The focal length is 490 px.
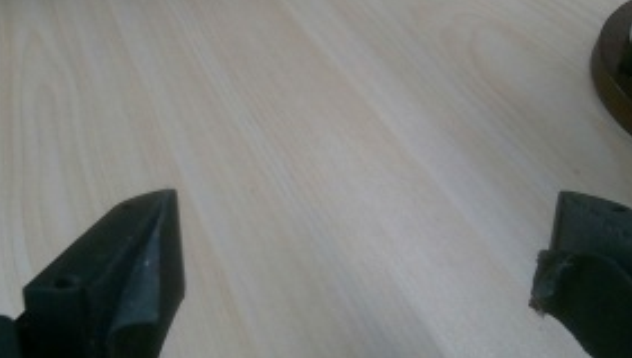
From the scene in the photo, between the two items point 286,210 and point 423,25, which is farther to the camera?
point 423,25

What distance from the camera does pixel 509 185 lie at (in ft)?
0.57

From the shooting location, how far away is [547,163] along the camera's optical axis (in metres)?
0.18

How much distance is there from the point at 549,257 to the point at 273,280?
0.298ft

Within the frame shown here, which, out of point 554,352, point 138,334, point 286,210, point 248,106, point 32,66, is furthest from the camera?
point 32,66

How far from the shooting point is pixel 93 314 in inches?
2.49

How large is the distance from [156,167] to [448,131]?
4.58 inches

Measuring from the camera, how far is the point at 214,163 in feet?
0.63

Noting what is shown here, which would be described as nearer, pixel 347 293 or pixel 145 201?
pixel 145 201

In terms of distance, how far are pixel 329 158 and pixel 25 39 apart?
0.600 feet

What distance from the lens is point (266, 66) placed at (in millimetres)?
226

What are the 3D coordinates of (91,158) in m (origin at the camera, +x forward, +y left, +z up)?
(0.201, 0.092, 0.008)

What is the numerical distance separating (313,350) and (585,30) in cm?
18.6

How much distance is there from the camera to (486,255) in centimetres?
15.9

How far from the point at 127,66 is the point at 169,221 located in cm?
16.9

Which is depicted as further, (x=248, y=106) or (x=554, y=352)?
(x=248, y=106)

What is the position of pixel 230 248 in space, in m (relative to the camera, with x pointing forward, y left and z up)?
(0.169, 0.030, -0.024)

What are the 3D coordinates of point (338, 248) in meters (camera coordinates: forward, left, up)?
(0.165, -0.008, -0.024)

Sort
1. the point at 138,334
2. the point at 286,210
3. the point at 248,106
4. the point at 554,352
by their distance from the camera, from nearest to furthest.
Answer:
the point at 138,334 < the point at 554,352 < the point at 286,210 < the point at 248,106

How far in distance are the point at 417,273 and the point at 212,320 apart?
0.07m

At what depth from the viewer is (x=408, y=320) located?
0.15 meters

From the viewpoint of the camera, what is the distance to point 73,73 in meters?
0.23

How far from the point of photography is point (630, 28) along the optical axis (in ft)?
0.65
